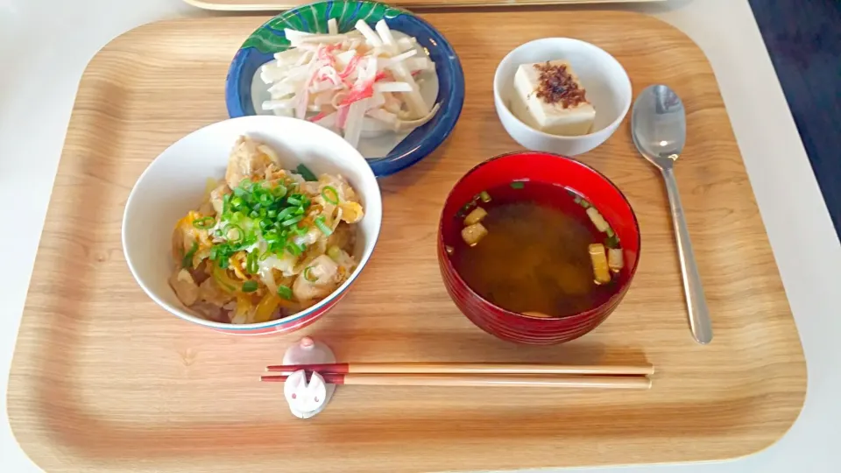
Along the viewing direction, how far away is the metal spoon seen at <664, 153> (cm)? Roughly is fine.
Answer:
Depth: 54 centimetres.
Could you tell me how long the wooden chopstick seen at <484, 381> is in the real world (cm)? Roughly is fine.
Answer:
Maybe 21 centimetres.
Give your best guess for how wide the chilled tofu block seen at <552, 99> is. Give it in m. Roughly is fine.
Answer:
Roughly 0.06 metres.
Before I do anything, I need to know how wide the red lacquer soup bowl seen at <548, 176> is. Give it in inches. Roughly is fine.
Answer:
Around 4 inches across.
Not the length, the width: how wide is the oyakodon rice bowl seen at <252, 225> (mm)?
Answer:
145 millimetres, roughly.
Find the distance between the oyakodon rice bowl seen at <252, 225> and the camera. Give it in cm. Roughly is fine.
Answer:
The oyakodon rice bowl seen at <252, 225> sits about 46 centimetres away.
